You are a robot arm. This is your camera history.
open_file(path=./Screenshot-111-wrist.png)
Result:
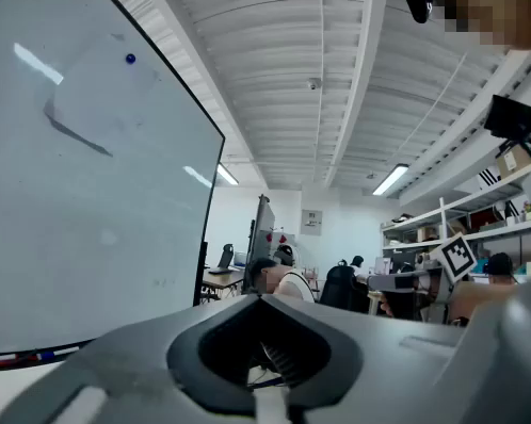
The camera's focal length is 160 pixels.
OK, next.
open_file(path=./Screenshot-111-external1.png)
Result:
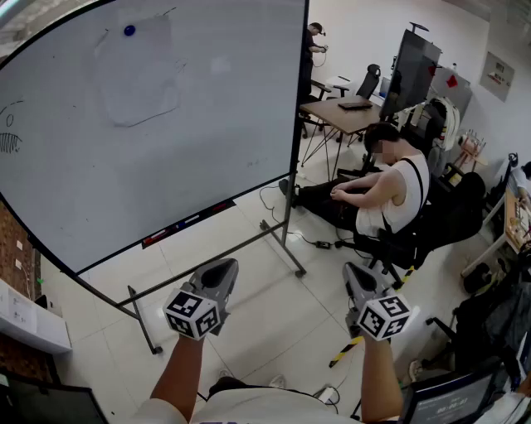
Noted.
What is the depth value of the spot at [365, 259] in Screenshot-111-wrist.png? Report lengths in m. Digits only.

3.10

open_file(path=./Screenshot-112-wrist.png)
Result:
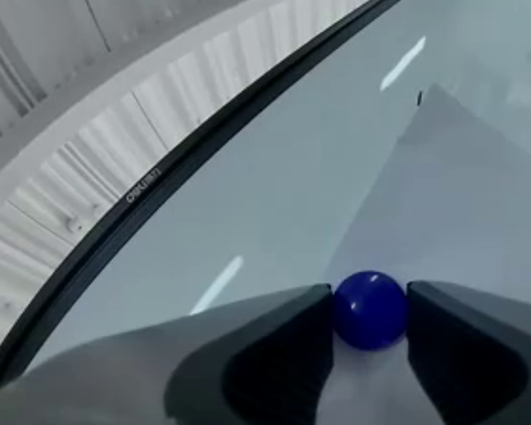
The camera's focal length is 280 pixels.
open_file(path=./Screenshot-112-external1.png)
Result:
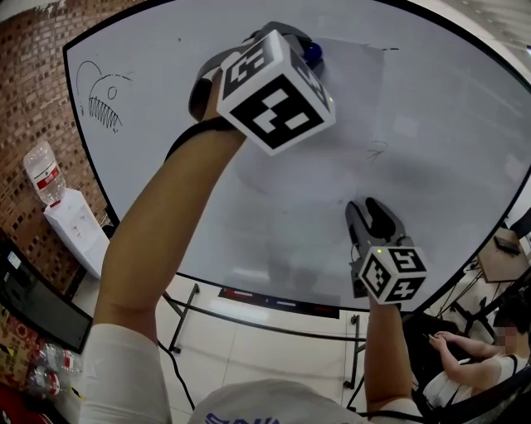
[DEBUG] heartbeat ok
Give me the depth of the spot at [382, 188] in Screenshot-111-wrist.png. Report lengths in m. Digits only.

2.65

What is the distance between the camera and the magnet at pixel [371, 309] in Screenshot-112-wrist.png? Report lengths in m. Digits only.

0.09

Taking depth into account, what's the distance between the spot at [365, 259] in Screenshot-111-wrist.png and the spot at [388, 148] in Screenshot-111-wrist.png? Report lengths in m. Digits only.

2.22

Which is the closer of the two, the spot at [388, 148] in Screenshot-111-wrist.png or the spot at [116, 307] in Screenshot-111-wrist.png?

spot at [116, 307] in Screenshot-111-wrist.png

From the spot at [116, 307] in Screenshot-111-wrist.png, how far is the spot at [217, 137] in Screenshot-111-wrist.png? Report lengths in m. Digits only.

0.80

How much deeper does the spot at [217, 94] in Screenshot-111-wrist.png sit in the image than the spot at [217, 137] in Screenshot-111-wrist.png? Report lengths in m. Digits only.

0.77

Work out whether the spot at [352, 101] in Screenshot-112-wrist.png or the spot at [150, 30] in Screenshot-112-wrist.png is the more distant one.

spot at [150, 30] in Screenshot-112-wrist.png

